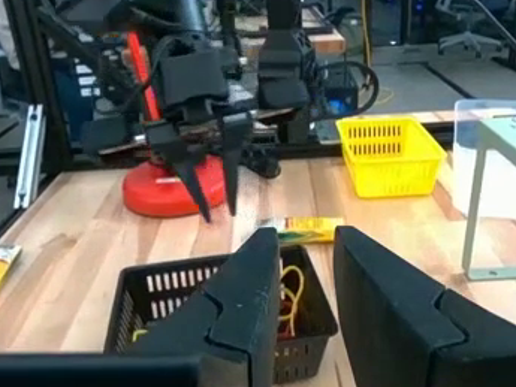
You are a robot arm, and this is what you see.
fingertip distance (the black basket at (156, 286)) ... 32.2 cm
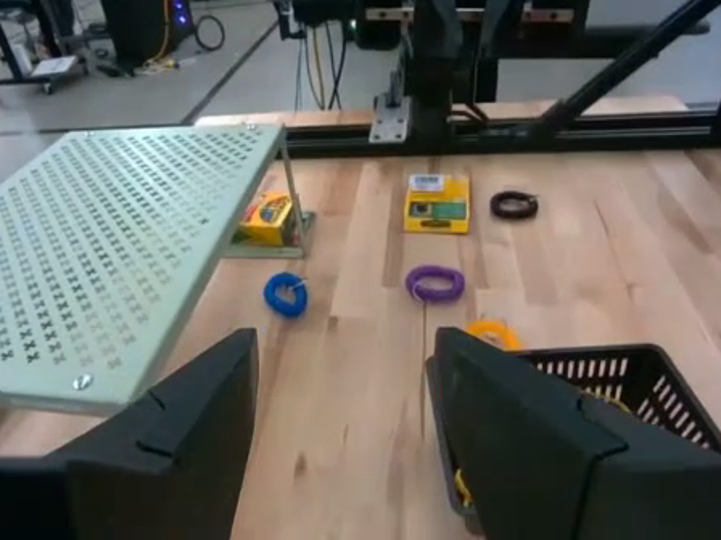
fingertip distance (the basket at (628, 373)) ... 33.0 cm
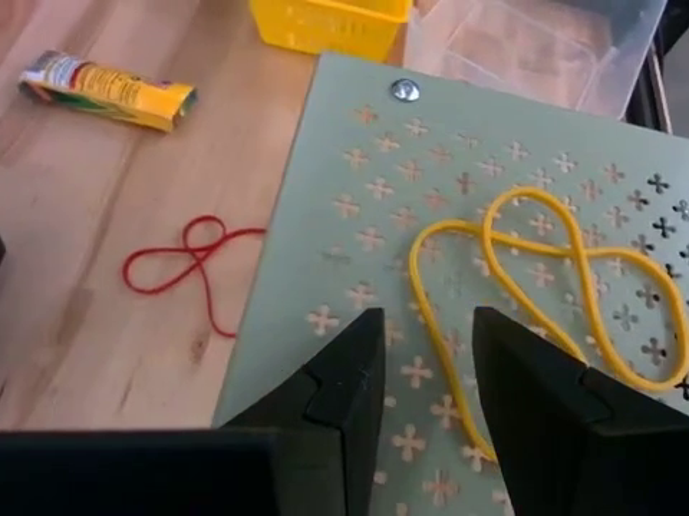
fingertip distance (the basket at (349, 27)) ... 27.0 cm
